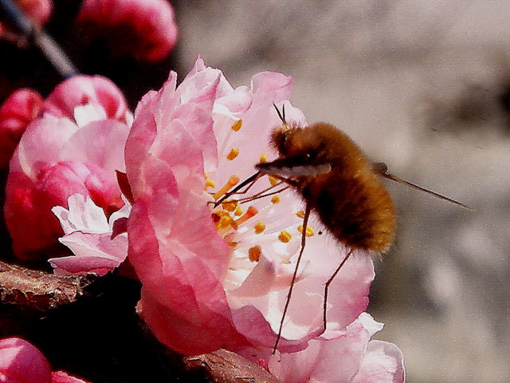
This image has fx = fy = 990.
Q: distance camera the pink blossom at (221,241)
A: It's 6.3 cm away.
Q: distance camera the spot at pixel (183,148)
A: It's 6.4 cm away.
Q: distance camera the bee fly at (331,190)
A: It's 6.6 cm away.
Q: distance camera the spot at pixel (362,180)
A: It's 6.6 cm away.
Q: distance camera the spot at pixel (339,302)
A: It's 6.8 cm away.
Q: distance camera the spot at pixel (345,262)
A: It's 7.0 cm away.
